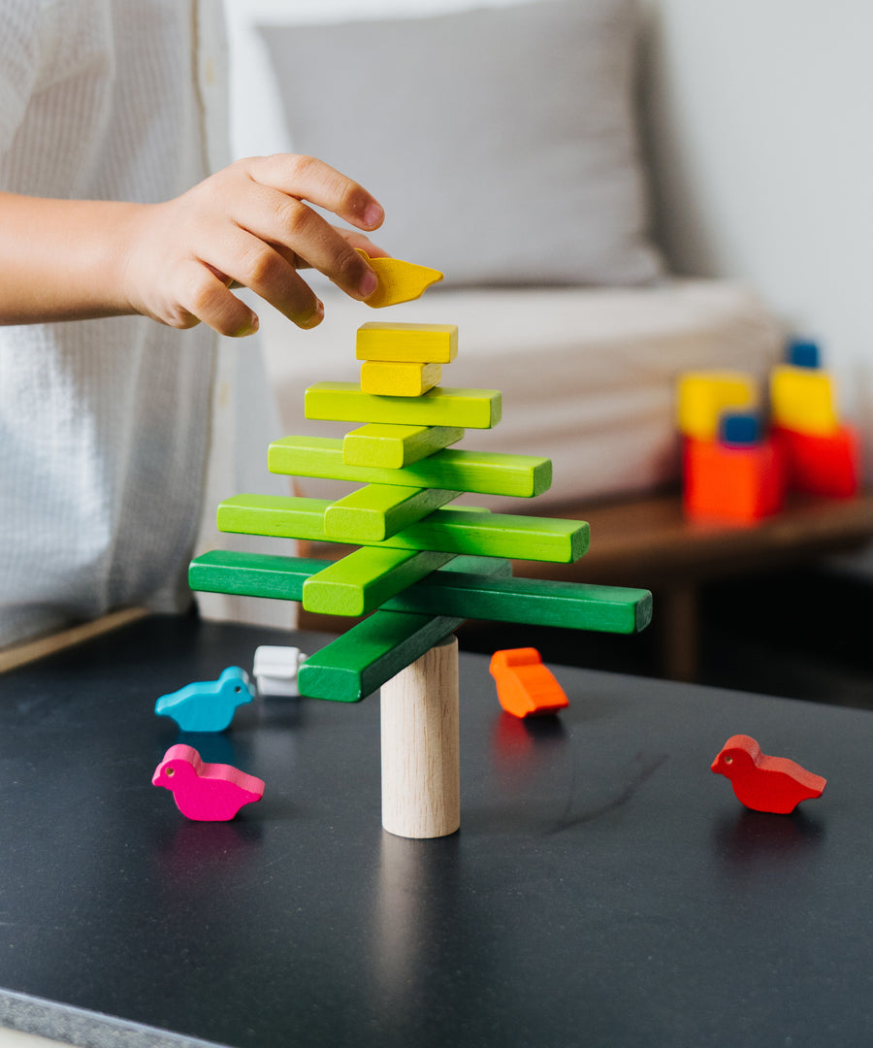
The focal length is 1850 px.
**Question:** What's the distance between the yellow wooden block seen at column 407, row 342 and the spot at pixel column 759, row 816 in cm?
**Answer:** 25.4

**Question:** what's the real distance the spot at pixel column 646, row 692 to the spot at pixel column 446, row 805
(in cm)
**Answer:** 18.5

**Question:** How far does the camera sit from the yellow wooden block seen at column 407, row 342 in cm?
**Answer:** 73.3

**Question:** Estimate the distance from the camera to the spot at pixel column 759, row 816. (in cm)
**Answer:** 79.1

**Question:** Assess if the spot at pixel column 446, row 805 is at a larger distance from the camera than the spot at pixel column 646, row 692.
**Answer:** no

